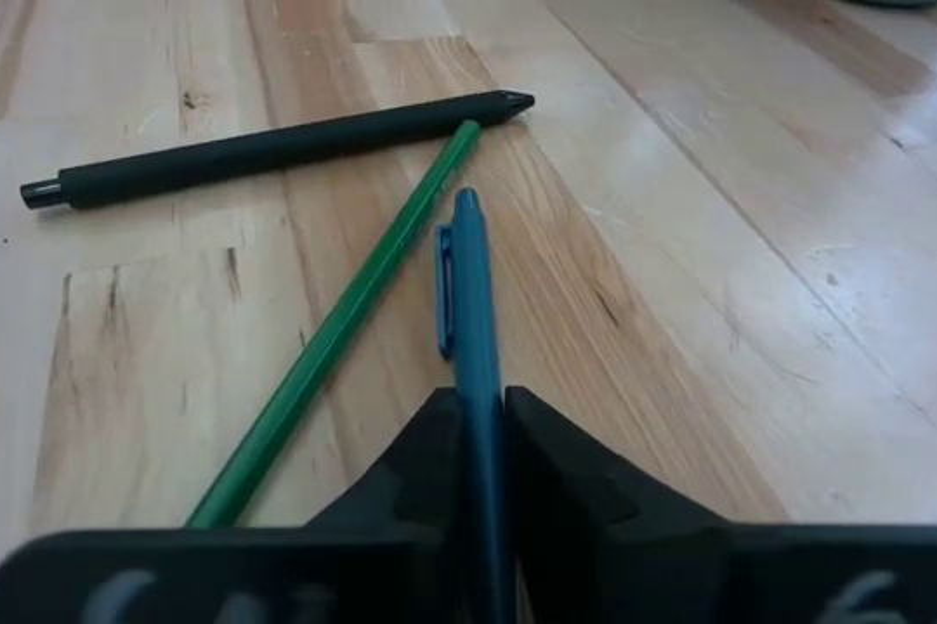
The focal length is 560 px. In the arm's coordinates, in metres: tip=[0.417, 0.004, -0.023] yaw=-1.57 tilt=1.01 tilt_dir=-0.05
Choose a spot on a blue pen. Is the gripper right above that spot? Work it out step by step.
Blue pen: at (465, 330)
Spot straight below the gripper: (479, 414)
Error right in the image ≈ -0.003 m
Error up in the image ≈ 0.013 m
Image right, in the arm's axes = (cos(yaw), sin(yaw)) = (cos(-1.57), sin(-1.57)) = (0.001, -1.000)
Image up, in the arm's axes = (-sin(yaw), cos(yaw)) = (1.000, 0.001)
Move = error right × image right + error up × image up = -0.003 × (0.001, -1.000) + 0.013 × (1.000, 0.001) = (0.013, 0.003) m
Goal = tip + move = (0.417, 0.004) + (0.013, 0.003) = (0.430, 0.007) m
Distance to move = √(0.013² + 0.003²) = 0.013 m
Lined up (within 0.02 m)? 0.013 < 0.02, so yes
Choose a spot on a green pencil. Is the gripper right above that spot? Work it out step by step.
Green pencil: at (332, 338)
Spot straight below the gripper: (479, 414)
Error right in the image ≈ -0.029 m
Error up in the image ≈ 0.012 m
Image right, in the arm's axes = (cos(yaw), sin(yaw)) = (cos(-1.57), sin(-1.57)) = (0.001, -1.000)
Image up, in the arm's axes = (-sin(yaw), cos(yaw)) = (1.000, 0.001)
Move = error right × image right + error up × image up = -0.029 × (0.001, -1.000) + 0.012 × (1.000, 0.001) = (0.012, 0.029) m
Goal = tip + move = (0.417, 0.004) + (0.012, 0.029) = (0.429, 0.033) m
Distance to move = √(0.012² + 0.029²) = 0.031 m
Lined up (within 0.02 m)? 0.031 ≥ 0.02, so no
